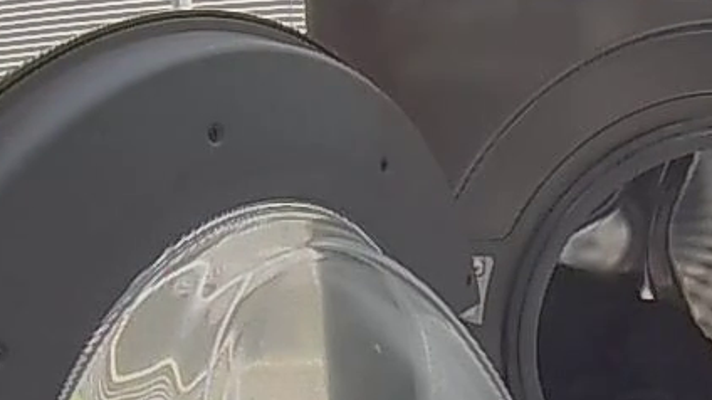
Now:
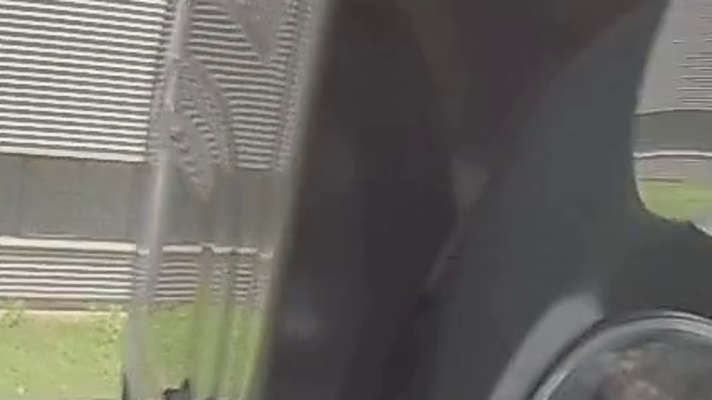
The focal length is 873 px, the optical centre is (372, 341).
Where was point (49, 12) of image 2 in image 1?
hidden
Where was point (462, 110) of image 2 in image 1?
[419, 134]
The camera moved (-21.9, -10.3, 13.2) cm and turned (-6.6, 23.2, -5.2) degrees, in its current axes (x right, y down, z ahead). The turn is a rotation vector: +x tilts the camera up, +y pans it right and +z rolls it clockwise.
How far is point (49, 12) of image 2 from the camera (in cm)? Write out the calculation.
In image 1: hidden, so can't triangulate
Estimated depth ≈ 89.9 cm
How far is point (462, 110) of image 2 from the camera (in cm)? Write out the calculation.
In image 1: (419, 134)
Lens distortion: small
With the camera's turn undone = (419, 134) rotated by (6.6, -23.2, 5.2) degrees = (74, -4)
Shift in x = 74 − 462 = -388 px
Pixels from centre = 74 − 372 = -298 px
Depth = (focal length × move right − pixels from centre × move ahead) ÷ shift = (873 × (-21.9) − (-298) × 13.2) ÷ (-388) = (-19118.7 − (-3933.6)) ÷ (-388) = -15185.1 ÷ (-388) = 39.1 cm
